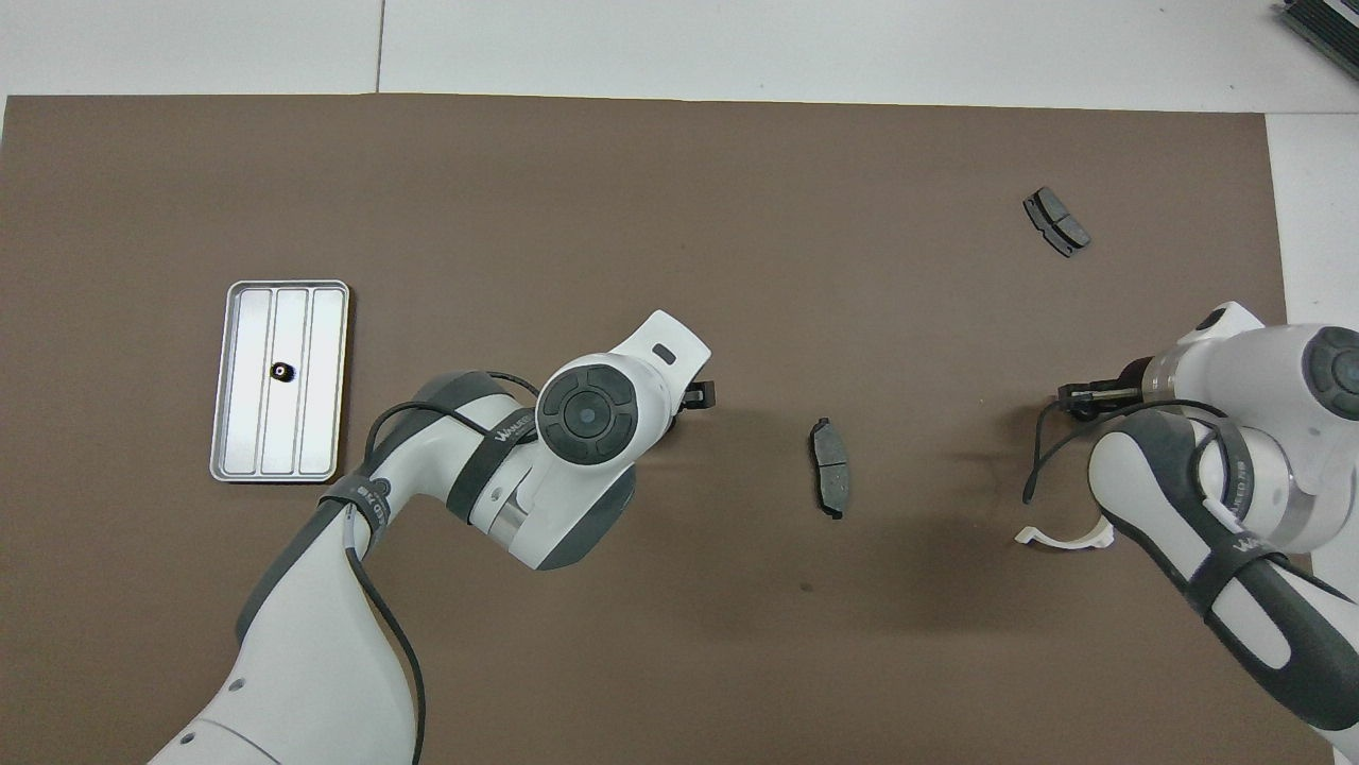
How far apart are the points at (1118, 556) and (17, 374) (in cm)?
133.8
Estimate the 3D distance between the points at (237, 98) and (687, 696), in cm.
92.8
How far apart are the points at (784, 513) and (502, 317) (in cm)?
41.4
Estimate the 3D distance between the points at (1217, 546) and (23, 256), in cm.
126.3
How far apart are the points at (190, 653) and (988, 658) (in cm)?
91.0
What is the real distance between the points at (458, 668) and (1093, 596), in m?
0.74
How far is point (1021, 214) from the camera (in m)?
0.91
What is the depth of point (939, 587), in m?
0.85
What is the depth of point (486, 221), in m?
0.90
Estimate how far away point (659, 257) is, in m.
0.90
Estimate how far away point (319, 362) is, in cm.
87.2
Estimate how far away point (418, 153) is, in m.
0.92
